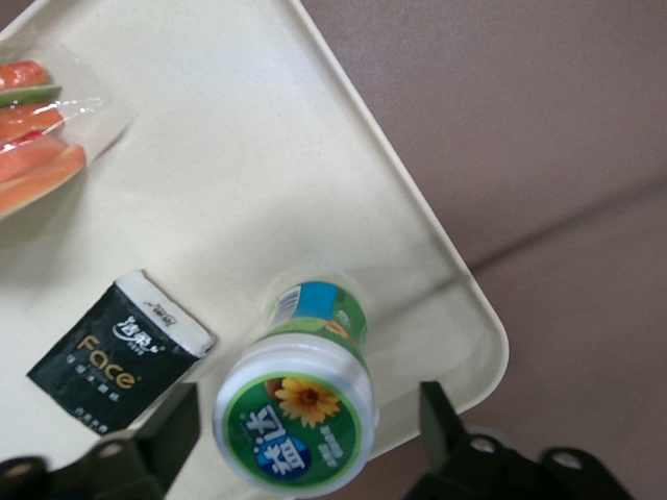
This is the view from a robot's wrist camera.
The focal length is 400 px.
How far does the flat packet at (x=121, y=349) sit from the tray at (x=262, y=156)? About 11.3 cm.
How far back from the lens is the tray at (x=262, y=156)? About 18.9 cm.
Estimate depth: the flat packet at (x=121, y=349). About 18.9 cm.
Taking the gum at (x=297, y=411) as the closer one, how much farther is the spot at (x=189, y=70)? About 5.1 cm.
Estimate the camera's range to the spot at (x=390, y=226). About 19.3 cm.
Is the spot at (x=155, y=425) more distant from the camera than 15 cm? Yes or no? No.
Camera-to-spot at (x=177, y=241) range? About 20.2 cm.
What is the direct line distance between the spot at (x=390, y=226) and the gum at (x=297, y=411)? About 9.8 cm.
